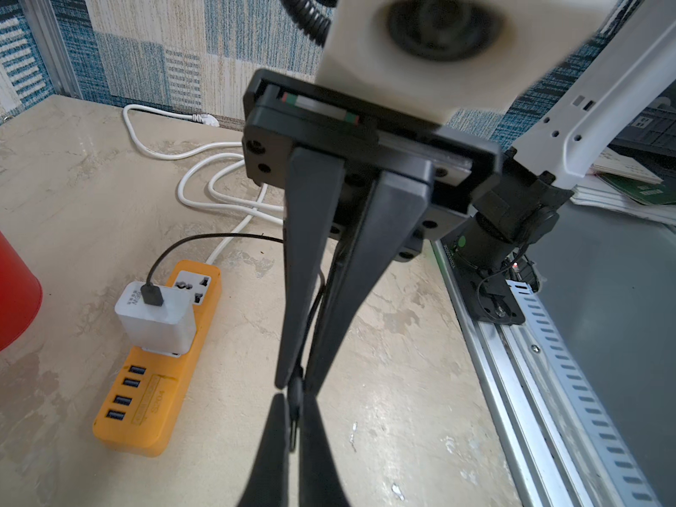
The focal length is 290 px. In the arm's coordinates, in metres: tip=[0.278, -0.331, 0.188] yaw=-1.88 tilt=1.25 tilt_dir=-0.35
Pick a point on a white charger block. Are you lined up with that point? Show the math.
White charger block: pixel (161, 328)
Spot straight below the gripper: (270, 486)
Offset right in the image: about -0.091 m
Offset up in the image: about 0.079 m
Image right, in the arm's axes = (cos(yaw), sin(yaw)) = (cos(-1.88), sin(-1.88)) = (-0.304, -0.953)
Image up, in the arm's axes = (-sin(yaw), cos(yaw)) = (0.953, -0.304)
Move = offset right * image right + offset up * image up = -0.091 * (-0.304, -0.953) + 0.079 * (0.953, -0.304) = (0.103, 0.063) m
New position = tip + move = (0.278, -0.331) + (0.103, 0.063) = (0.381, -0.268) m
Length of the move = sqrt(0.103^2 + 0.063^2) = 0.121 m
Lined up (within 0.02 m)? 0.121 >= 0.02, so no
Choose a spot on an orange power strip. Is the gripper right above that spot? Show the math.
Orange power strip: pixel (136, 420)
Spot straight below the gripper: (270, 486)
Offset right in the image: about -0.102 m
Offset up in the image: about 0.030 m
Image right, in the arm's axes = (cos(yaw), sin(yaw)) = (cos(-1.88), sin(-1.88)) = (-0.304, -0.953)
Image up, in the arm's axes = (-sin(yaw), cos(yaw)) = (0.953, -0.304)
Move = offset right * image right + offset up * image up = -0.102 * (-0.304, -0.953) + 0.030 * (0.953, -0.304) = (0.060, 0.088) m
New position = tip + move = (0.278, -0.331) + (0.060, 0.088) = (0.338, -0.243) m
Length of the move = sqrt(0.060^2 + 0.088^2) = 0.107 m
Lined up (within 0.02 m)? 0.107 >= 0.02, so no
